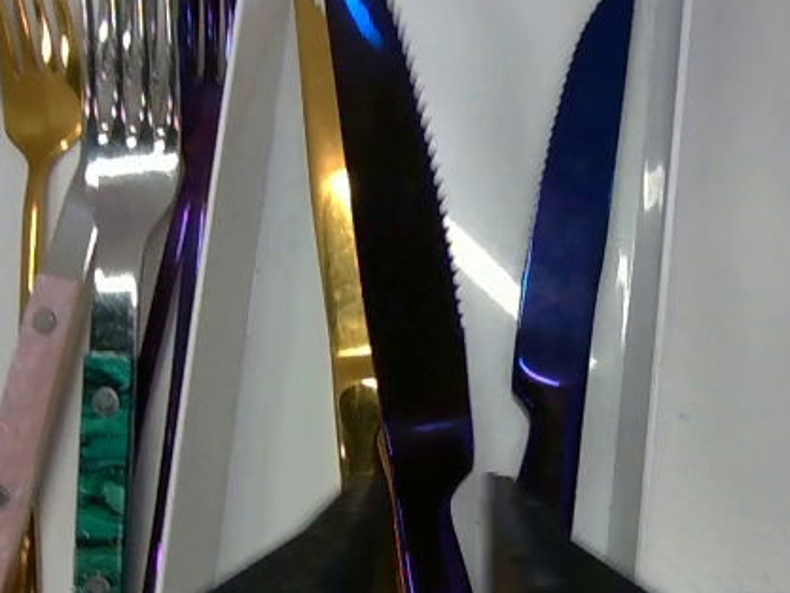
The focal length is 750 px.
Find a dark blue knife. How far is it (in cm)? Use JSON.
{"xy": [561, 279], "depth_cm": 18.8}
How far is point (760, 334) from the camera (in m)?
0.187
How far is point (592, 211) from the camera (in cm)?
18.9
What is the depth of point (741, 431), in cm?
18.5
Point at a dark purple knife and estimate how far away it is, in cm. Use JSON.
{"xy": [413, 323], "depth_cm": 18.1}
